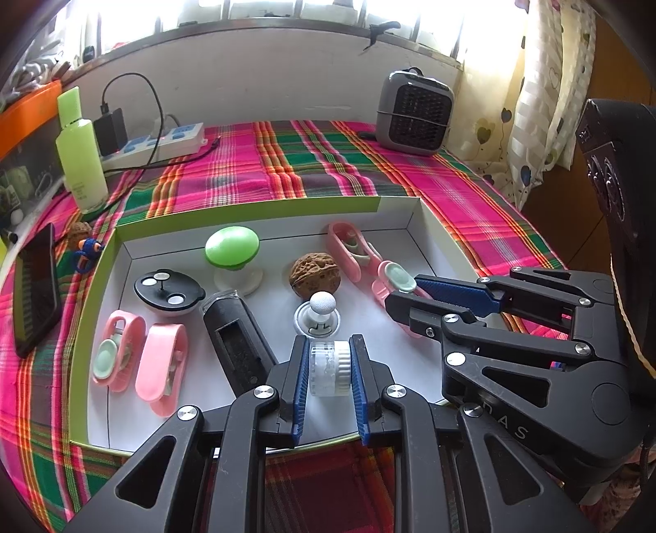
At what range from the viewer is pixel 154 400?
0.273ft

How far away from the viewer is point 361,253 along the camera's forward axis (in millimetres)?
170

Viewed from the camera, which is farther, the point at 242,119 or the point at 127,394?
the point at 242,119

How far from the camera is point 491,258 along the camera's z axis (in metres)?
0.22

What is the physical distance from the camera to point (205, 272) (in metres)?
0.16

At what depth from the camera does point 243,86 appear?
371 mm

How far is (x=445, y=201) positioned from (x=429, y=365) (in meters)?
0.21

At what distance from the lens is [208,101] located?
1.211 ft

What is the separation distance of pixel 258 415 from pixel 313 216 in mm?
142

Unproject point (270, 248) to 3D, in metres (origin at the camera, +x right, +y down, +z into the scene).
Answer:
(-0.042, -0.022, 0.181)

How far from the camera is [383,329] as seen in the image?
0.15m

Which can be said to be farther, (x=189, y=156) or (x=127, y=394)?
(x=189, y=156)

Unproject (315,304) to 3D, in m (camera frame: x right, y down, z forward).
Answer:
(-0.006, 0.012, 0.120)

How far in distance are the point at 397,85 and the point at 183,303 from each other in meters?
0.36

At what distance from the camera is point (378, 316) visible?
15.7 centimetres

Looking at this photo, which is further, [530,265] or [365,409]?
[530,265]

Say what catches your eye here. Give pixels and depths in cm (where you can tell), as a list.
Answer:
- green knob (232, 246): 13.6 cm
- white shallow box (413, 212): 20.1 cm
- black case (242, 348): 11.0 cm
- dark phone (34, 292)
- walnut (315, 273): 14.1 cm

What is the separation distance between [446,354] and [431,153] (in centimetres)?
37.1
